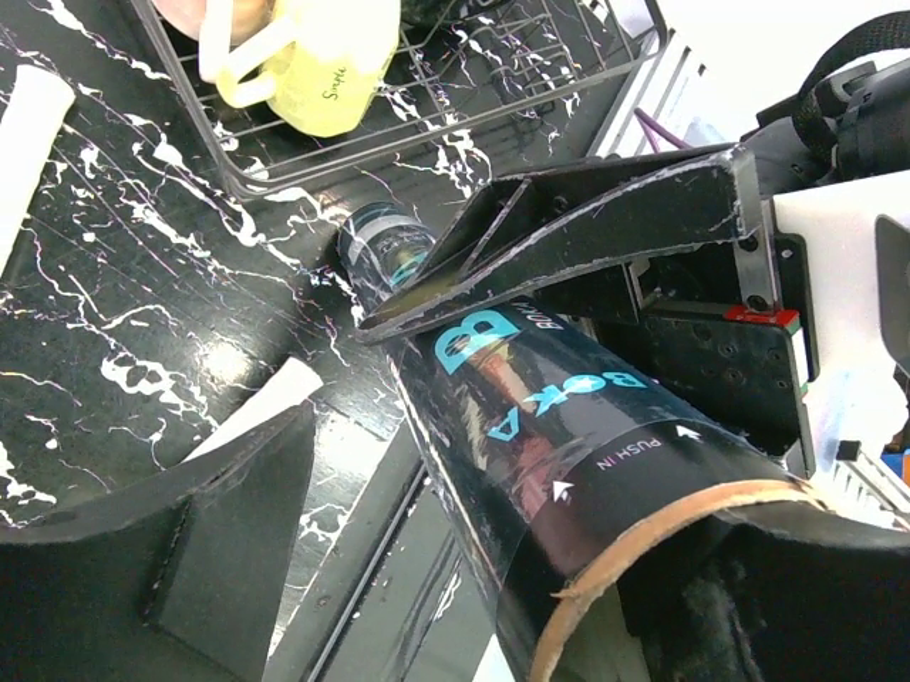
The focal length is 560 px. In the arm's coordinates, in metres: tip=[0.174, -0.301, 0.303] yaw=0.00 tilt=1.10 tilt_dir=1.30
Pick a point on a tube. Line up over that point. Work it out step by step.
Tube: pixel (569, 412)
Going straight down, the gripper lands at: (449, 418)
Error right in the picture: about 0.004 m
Error up in the picture: about 0.000 m
Picture right, in the arm's axes = (cos(yaw), sin(yaw)) = (cos(0.00), sin(0.00)) = (1.000, 0.000)
Picture up, in the arm's axes = (-sin(yaw), cos(yaw)) = (0.000, 1.000)
Move = error right * picture right + error up * picture up = 0.004 * (1.000, 0.000) + 0.000 * (0.000, 1.000) = (0.004, 0.000) m
New position = tip + move = (0.174, -0.301) + (0.004, 0.000) = (0.178, -0.301) m
Distance to move = sqrt(0.004^2 + 0.000^2) = 0.004 m
Already lined up (within 0.02 m)? 0.004 < 0.02, so yes
